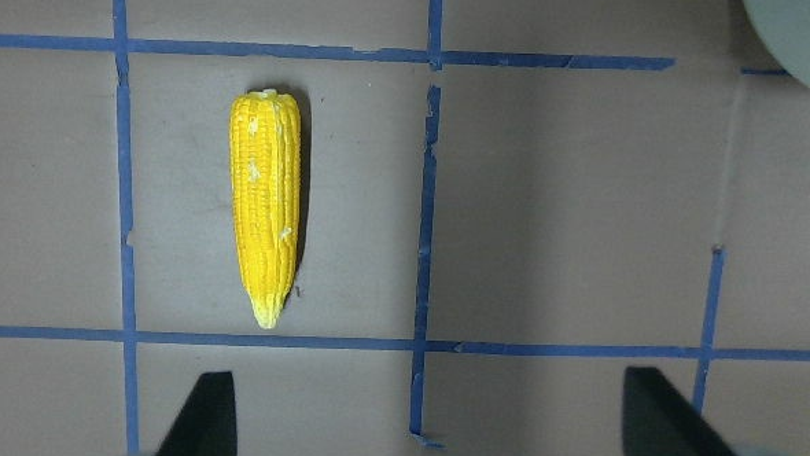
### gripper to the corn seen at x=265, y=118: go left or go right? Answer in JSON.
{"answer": "left"}

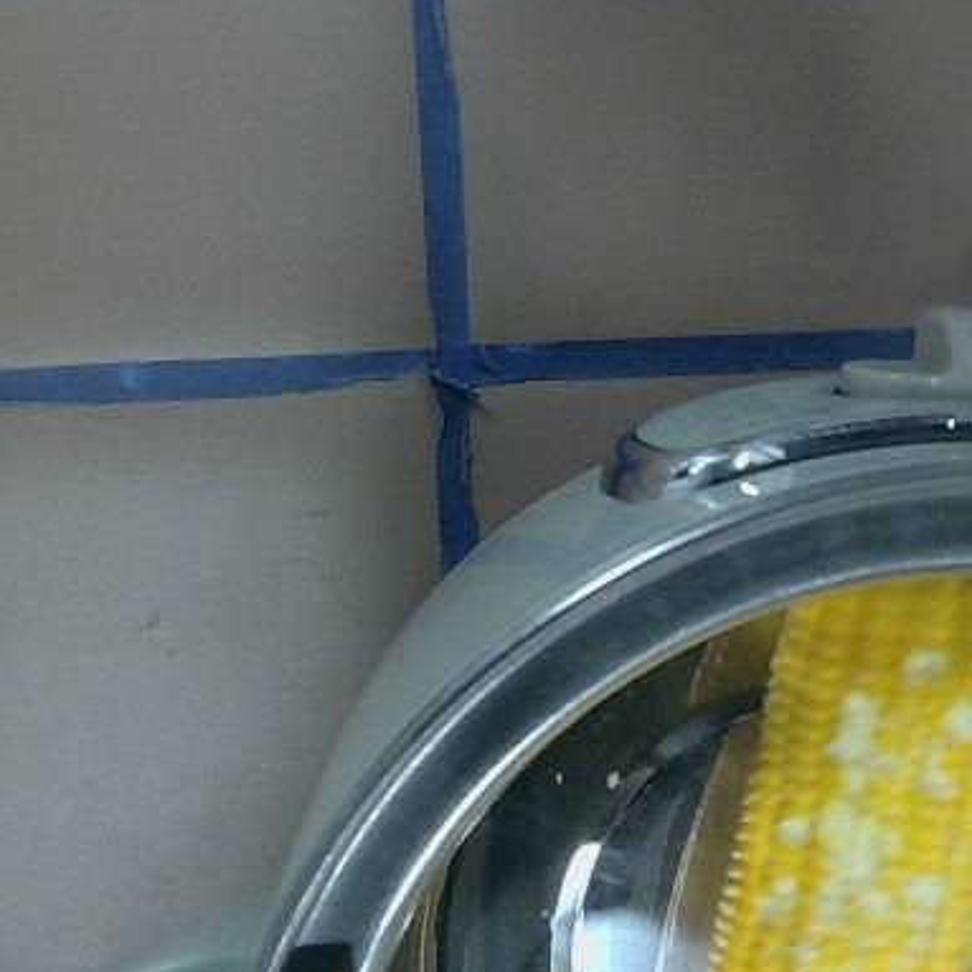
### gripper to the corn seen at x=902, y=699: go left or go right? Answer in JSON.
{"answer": "right"}

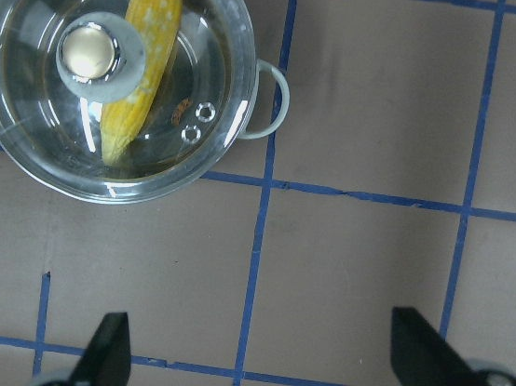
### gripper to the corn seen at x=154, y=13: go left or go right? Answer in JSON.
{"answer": "left"}

